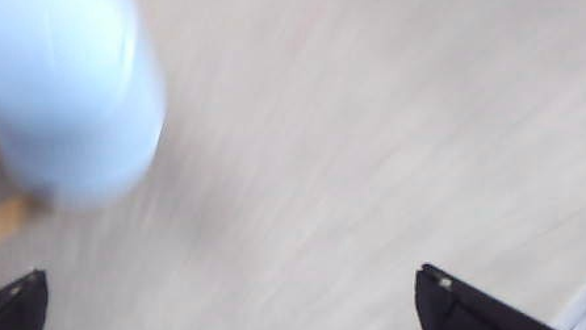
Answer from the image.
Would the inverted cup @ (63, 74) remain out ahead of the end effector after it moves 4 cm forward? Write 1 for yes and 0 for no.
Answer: 1
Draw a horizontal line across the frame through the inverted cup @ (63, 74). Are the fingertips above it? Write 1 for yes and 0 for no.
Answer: 0.
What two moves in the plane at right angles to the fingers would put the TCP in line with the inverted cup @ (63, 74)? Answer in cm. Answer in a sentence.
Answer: In the wrist camera view, aligning the jaws with the inverted cup @ (63, 74) takes a move of 5.4 cm to the left and 3.2 cm up.
